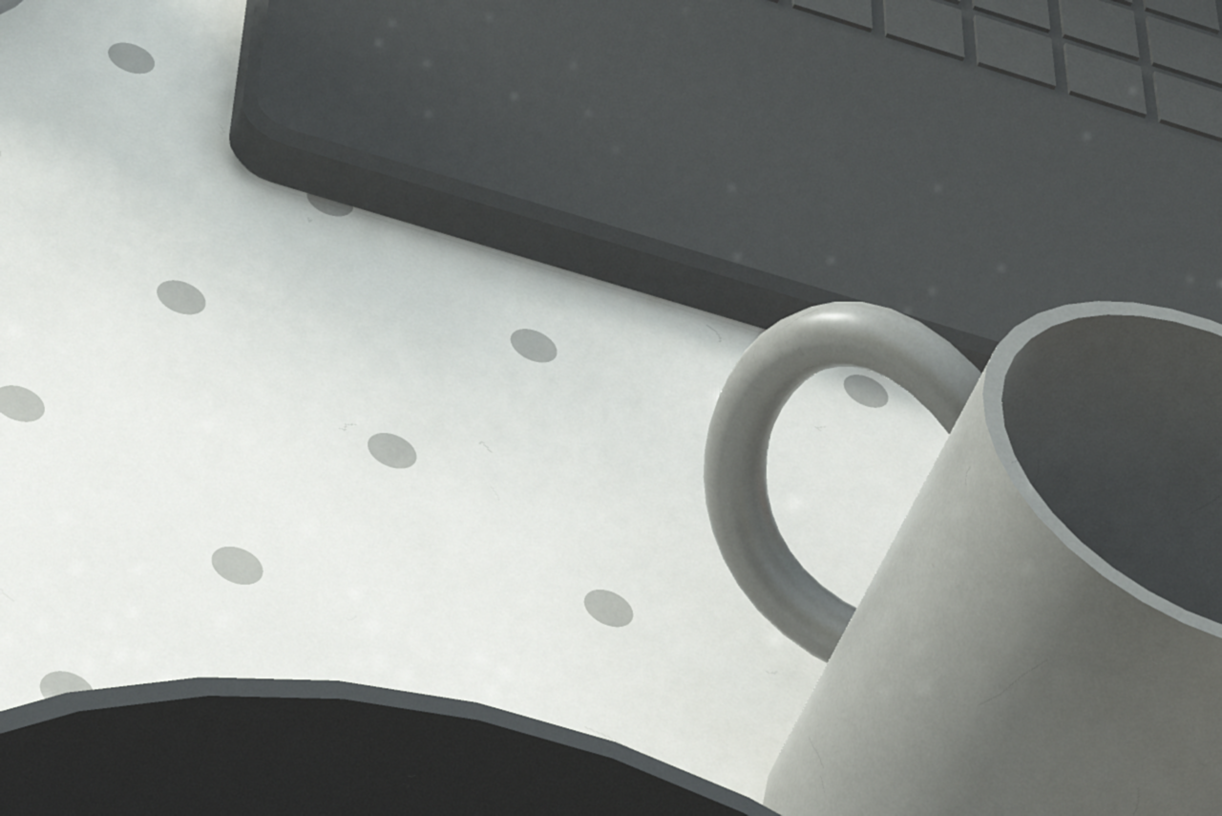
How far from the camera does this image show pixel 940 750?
698 mm

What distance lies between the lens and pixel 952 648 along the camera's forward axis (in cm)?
69.2

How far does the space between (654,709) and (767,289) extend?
0.349ft

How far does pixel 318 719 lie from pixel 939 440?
0.963 ft

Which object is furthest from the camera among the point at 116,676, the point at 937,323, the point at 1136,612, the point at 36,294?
the point at 937,323

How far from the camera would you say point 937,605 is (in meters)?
0.694

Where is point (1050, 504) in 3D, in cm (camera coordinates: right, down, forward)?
(6.9, 1.5, 74.6)

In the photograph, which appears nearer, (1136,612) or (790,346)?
(1136,612)

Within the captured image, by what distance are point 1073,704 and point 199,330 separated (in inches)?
6.99

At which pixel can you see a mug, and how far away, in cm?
[992, 582], 68.3 cm

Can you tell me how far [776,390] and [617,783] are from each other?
174 millimetres

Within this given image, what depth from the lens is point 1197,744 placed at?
2.233 feet

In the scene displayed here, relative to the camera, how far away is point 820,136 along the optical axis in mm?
868

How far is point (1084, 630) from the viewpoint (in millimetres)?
674

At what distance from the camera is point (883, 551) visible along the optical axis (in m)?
0.803

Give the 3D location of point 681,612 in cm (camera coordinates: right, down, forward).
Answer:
(1.1, 3.3, 77.2)

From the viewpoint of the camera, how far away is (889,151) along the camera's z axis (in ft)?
2.863

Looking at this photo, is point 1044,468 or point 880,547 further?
point 880,547
